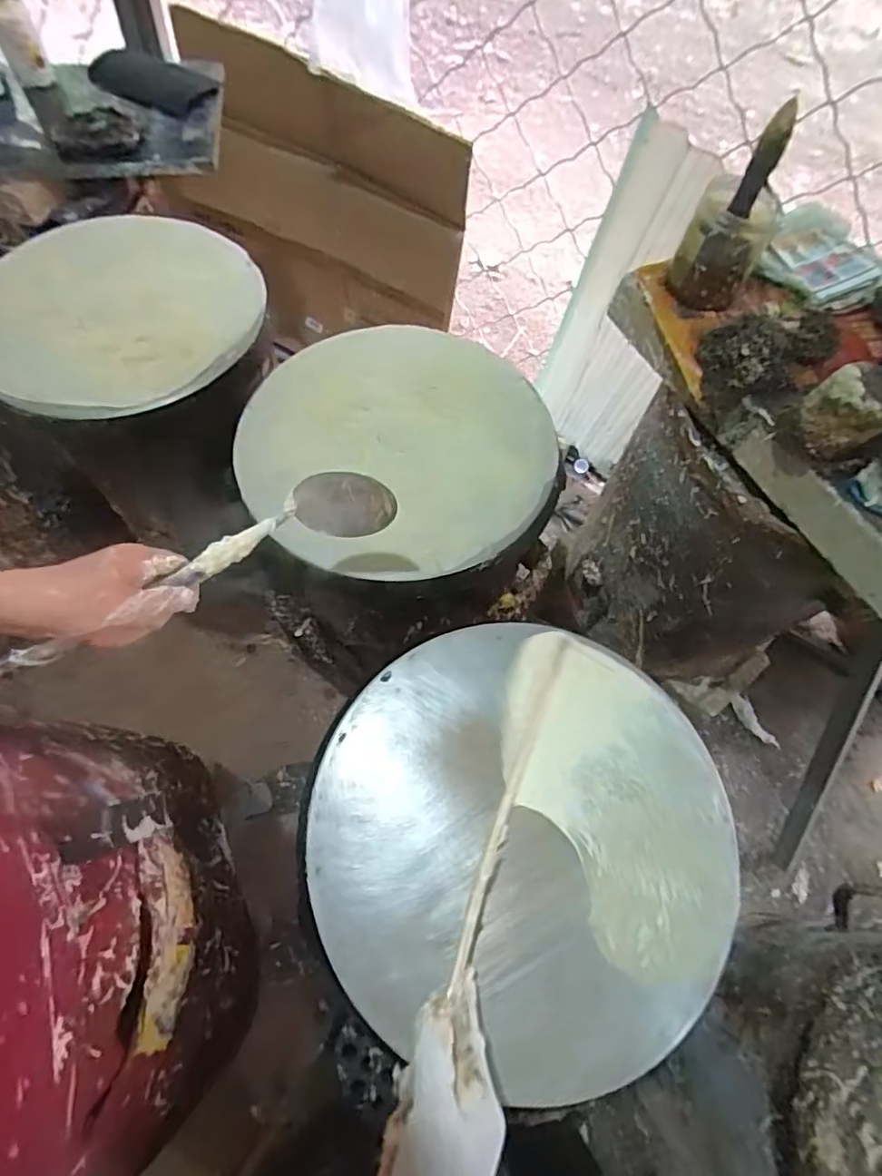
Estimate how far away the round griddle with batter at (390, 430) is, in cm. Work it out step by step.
Edges: (232, 454), (558, 454)
Actual size ≈ 39.5 cm
Size in the image = 558 − 232 = 326 px
Focal length ≈ 560 px
Distance from the camera = focal length × actual size ÷ size in the image = 560 × 39.5 ÷ 326 = 67.9 cm
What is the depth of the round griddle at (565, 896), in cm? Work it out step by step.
Edges: (518, 623), (518, 1108)
Actual size ≈ 45.1 cm
Size in the image = 1108 − 623 = 485 px
Distance from the camera = focal length × actual size ÷ size in the image = 560 × 45.1 ÷ 485 = 52.1 cm
